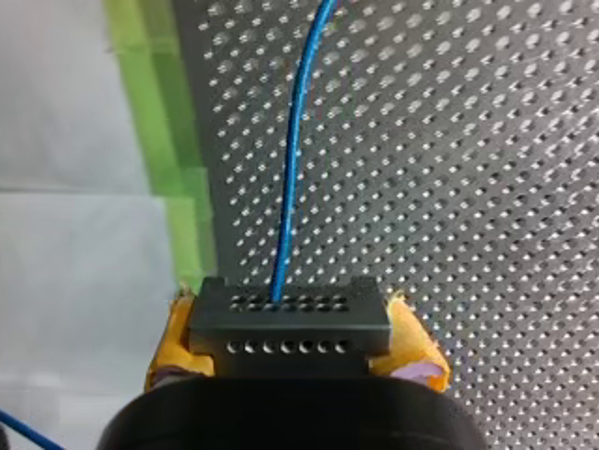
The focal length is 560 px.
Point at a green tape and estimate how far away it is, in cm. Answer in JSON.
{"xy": [143, 32], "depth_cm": 42.4}
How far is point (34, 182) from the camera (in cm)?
50.4
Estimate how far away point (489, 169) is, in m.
0.438
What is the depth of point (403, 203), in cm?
46.0
